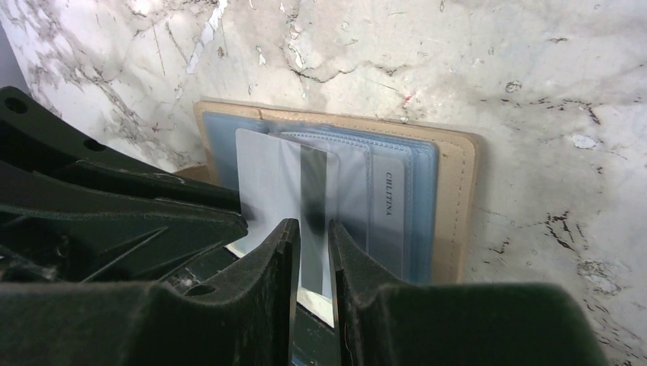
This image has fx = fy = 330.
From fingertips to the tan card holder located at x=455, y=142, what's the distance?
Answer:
The tan card holder located at x=455, y=142 is 7.1 cm away.
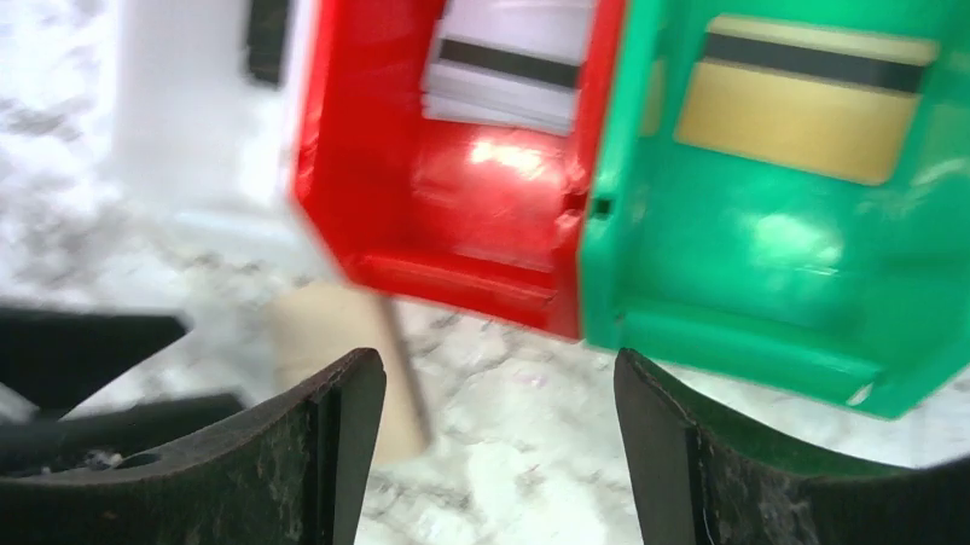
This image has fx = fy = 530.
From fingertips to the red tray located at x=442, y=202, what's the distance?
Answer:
The red tray located at x=442, y=202 is 14.6 cm away.
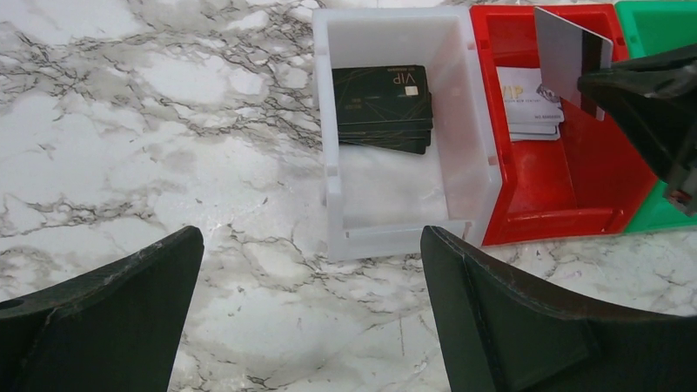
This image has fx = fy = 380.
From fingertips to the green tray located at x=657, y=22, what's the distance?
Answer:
The green tray located at x=657, y=22 is 35.2 cm away.
